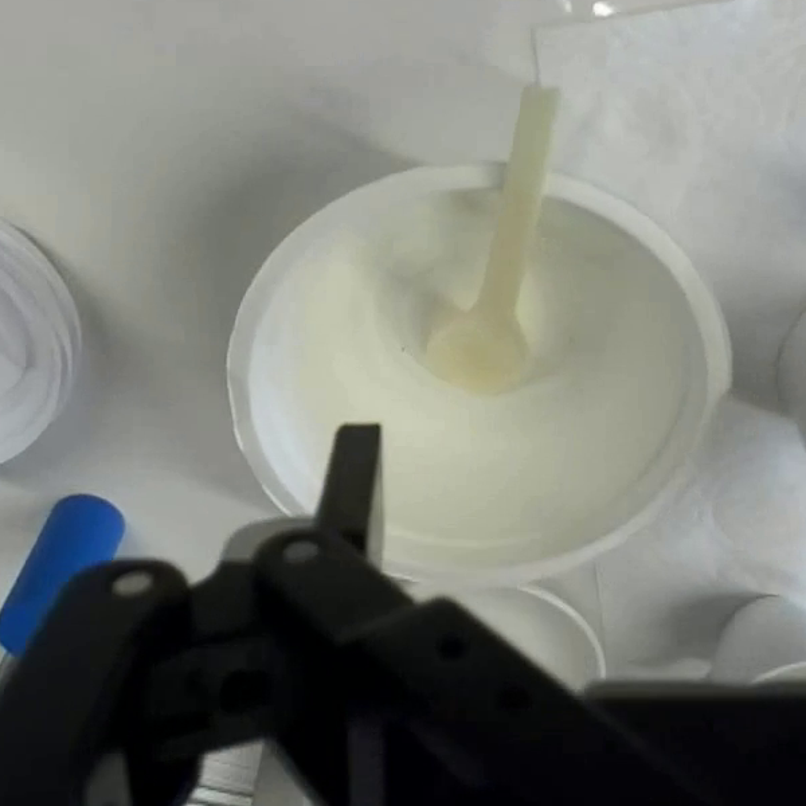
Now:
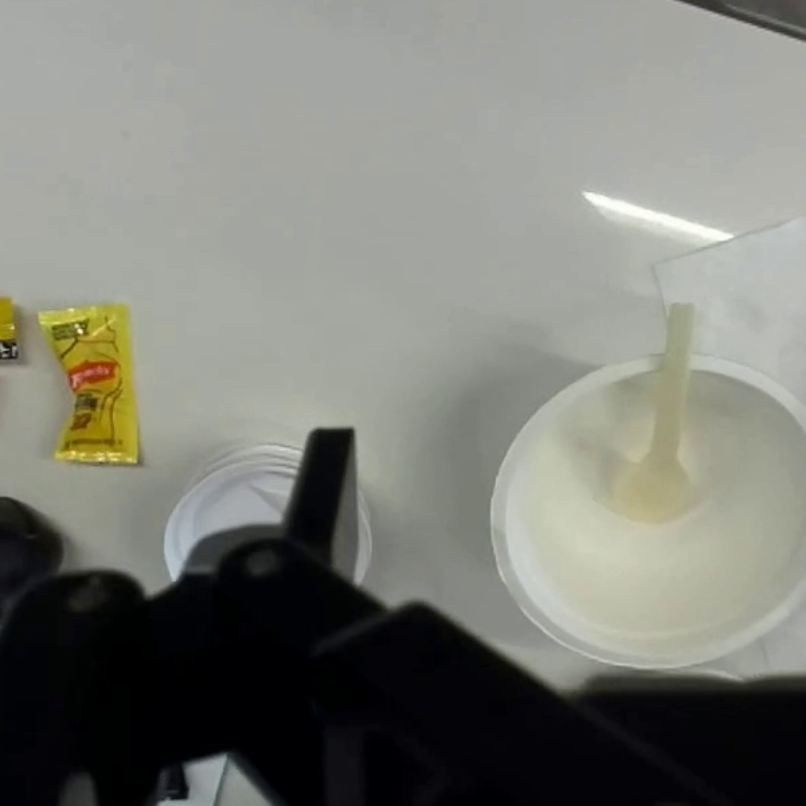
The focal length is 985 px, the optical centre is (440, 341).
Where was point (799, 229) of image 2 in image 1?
[758, 11]
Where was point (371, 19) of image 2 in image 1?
out of view
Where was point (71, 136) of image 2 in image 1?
out of view
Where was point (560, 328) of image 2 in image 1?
[384, 102]
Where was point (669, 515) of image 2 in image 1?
[501, 386]
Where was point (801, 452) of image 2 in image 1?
[685, 338]
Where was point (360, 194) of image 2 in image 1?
out of view
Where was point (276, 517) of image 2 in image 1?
out of view
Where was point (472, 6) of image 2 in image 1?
out of view
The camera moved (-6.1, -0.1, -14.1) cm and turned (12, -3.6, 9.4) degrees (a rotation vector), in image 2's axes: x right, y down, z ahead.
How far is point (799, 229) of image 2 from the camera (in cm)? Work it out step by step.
Same point in image 1: (758, 11)
Lens distortion: small
Corrected for the turn = (758, 11) rotated by (-12, 3.6, -9.4) degrees = (769, 173)
Shift in y = 173 - 229 = -56 px
Pixels from centre = 173 - 341 = -168 px
Depth = (focal length · move down - pixels from centre · move ahead) / shift = (985 · (-0.1) - (-168) · (-14.1)) / (-56) = (-98.5 - 2368.8) / (-56) = -2467.3 / (-56) = 44.1 cm
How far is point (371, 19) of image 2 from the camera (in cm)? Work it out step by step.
Same point in image 1: out of view, so can't triangulate
Estimated depth ≈ 41.7 cm
